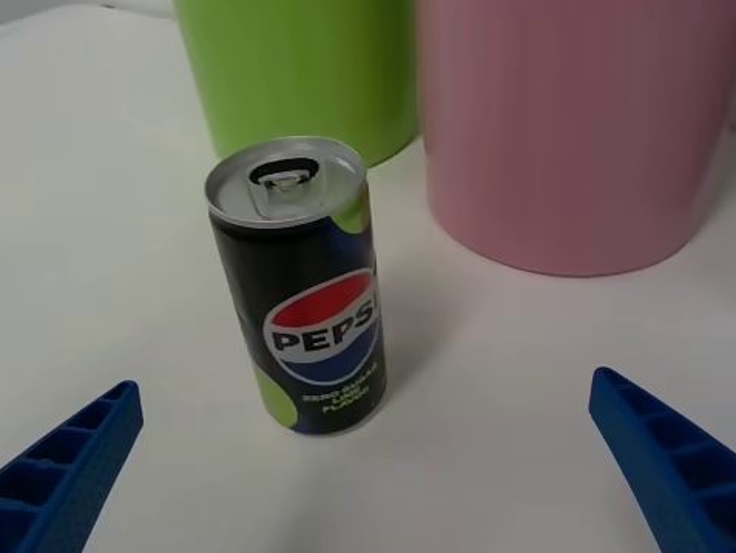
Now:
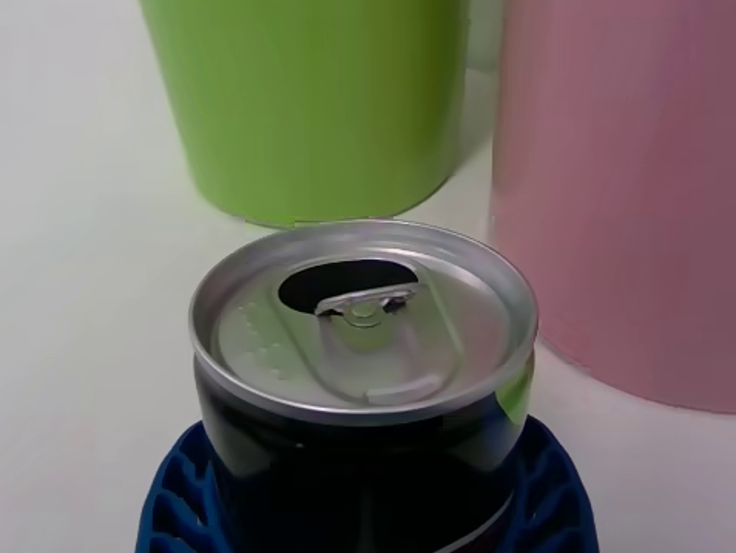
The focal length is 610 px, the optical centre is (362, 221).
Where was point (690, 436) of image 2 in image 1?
[548, 288]
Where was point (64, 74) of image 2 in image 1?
[115, 85]
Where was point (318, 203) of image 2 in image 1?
hidden
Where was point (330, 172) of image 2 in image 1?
[311, 132]
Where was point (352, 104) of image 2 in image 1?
[323, 80]
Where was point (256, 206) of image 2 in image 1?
hidden
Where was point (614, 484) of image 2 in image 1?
[489, 313]
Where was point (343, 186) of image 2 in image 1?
hidden
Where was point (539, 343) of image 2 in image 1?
[453, 240]
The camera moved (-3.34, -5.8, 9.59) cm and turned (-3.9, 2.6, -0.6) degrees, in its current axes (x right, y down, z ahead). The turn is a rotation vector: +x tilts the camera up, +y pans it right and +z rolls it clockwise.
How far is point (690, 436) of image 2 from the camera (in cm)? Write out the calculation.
Match in image 1: (548, 288)
Lens distortion: small
Corrected for the turn = (548, 288) rotated by (3.9, -2.6, 0.6) degrees = (517, 247)
Parallax in y = 247 - 436 = -189 px
Pixels from centre = 247 - 221 = 26 px
Depth = (focal length × move down - pixels from centre × move ahead) / parallax = (610 × (-5.8) - 26 × 9.59) / (-189) = (-3538 - 249.34) / (-189) = -3787.34 / (-189) = 20.0 cm
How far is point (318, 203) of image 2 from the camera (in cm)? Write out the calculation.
Match in image 1: hidden, so can't triangulate
Estimated depth ≈ 27.8 cm
